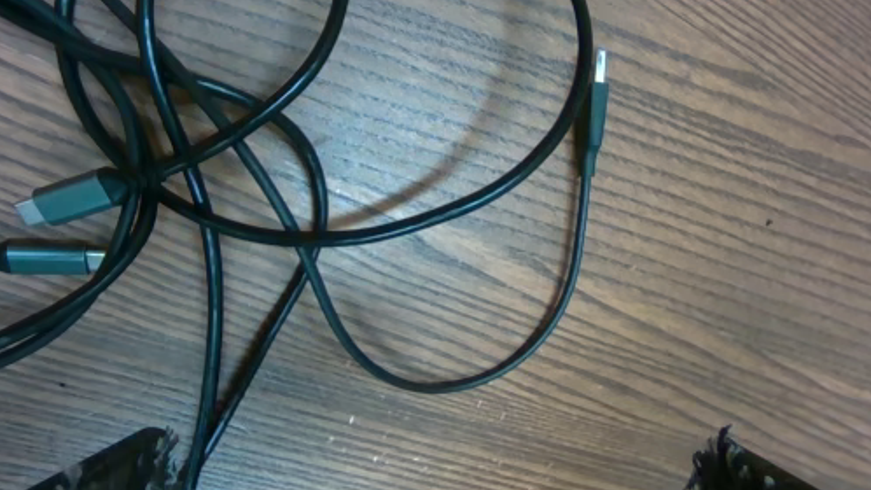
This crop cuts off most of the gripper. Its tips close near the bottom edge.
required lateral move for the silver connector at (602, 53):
Right
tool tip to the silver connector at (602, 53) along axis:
7.1 inches
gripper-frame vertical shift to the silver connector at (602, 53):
Up: 1.9 inches
